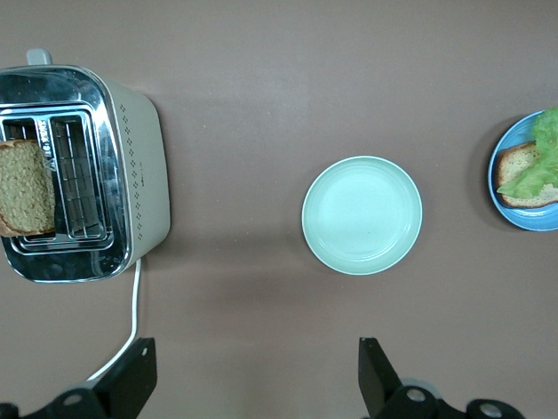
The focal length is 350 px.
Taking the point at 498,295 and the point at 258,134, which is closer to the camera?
the point at 258,134

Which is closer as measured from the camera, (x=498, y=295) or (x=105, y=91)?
(x=105, y=91)

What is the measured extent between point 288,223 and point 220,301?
18.2 centimetres

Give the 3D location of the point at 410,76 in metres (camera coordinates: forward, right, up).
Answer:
(0.553, 0.211, 0.214)

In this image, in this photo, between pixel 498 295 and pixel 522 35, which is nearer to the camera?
pixel 522 35

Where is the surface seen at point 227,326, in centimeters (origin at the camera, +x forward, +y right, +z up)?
(61.3, -9.1, -21.0)

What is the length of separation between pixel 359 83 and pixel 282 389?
555 mm

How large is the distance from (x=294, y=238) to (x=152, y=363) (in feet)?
1.485

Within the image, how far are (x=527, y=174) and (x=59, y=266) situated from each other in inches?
26.85

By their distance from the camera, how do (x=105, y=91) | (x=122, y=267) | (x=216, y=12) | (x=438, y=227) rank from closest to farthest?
(x=105, y=91) → (x=122, y=267) → (x=216, y=12) → (x=438, y=227)

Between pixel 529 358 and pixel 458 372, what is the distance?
131mm

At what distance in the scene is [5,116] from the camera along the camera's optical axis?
37.8 cm

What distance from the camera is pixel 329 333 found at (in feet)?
2.021

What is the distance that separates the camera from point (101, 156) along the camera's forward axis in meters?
0.387

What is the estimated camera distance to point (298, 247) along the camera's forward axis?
593mm

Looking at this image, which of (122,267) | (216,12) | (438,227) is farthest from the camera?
(438,227)

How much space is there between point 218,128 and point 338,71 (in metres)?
0.213

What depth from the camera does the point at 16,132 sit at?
39.5cm

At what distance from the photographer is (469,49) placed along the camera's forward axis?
1.795 feet

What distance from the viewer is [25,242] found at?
39.7 cm

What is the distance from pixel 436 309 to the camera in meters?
0.611

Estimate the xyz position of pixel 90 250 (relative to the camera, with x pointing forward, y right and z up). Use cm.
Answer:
(40.3, -22.2, -4.8)

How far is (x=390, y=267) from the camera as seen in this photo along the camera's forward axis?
598mm
